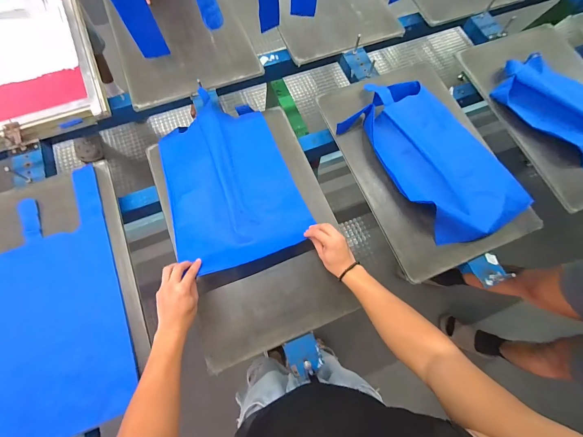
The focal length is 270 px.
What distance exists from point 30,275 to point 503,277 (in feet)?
3.748

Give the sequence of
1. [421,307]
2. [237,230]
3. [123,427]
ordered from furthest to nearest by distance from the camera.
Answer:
[421,307]
[237,230]
[123,427]

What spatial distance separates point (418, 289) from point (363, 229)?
43.1 cm

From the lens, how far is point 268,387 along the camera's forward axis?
2.100 feet

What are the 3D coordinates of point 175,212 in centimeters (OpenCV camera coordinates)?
(-28.9, -1.6, 67.6)

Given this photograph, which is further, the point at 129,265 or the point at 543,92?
the point at 543,92

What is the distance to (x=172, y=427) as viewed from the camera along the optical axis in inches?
16.08

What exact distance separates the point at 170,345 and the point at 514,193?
89.2 centimetres

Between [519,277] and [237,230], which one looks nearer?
[237,230]

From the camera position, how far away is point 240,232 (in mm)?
652

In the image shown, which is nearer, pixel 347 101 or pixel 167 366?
pixel 167 366

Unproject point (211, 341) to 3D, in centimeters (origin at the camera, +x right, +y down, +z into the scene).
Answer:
(-17.7, 27.1, 59.8)

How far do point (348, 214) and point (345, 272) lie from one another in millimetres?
1014

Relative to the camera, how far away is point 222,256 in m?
0.613

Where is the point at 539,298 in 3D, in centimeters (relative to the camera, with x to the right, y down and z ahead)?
(84.6, 27.3, 92.3)

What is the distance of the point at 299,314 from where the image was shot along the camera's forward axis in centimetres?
63.4

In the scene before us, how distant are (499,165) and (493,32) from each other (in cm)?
54.8

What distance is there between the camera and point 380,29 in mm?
941

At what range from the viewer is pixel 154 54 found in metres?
0.580

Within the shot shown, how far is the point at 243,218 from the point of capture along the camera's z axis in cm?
66.9

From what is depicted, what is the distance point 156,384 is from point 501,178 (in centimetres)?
92.9

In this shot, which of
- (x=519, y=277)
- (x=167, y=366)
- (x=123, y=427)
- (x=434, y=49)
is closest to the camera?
(x=123, y=427)

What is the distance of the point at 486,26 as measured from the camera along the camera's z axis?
96.1cm
